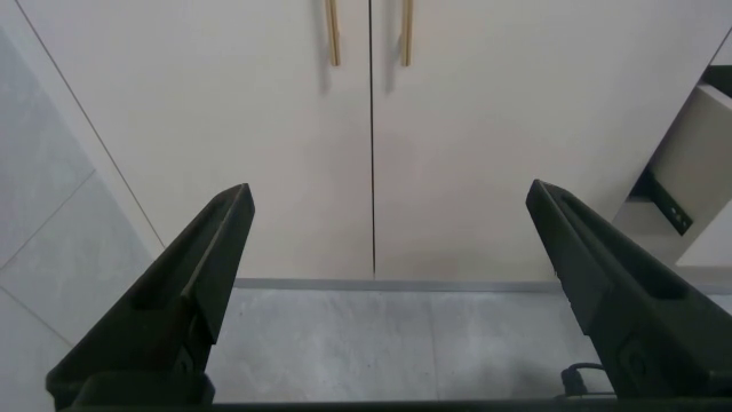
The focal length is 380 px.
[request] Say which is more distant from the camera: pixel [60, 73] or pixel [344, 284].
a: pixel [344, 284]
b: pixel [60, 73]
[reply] a
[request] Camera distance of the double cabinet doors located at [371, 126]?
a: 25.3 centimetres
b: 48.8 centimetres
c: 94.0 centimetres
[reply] b
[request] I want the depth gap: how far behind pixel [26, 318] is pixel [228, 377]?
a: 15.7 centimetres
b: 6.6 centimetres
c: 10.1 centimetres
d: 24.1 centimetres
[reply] d
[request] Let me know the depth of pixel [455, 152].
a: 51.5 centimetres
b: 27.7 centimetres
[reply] a
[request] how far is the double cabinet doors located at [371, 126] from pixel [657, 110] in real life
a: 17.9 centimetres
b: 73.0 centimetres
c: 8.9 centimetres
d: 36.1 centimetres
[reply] d
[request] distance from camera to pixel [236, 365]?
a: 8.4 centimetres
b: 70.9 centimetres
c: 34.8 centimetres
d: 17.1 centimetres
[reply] b
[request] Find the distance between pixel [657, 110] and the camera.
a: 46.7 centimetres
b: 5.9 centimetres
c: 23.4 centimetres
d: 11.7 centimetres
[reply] a
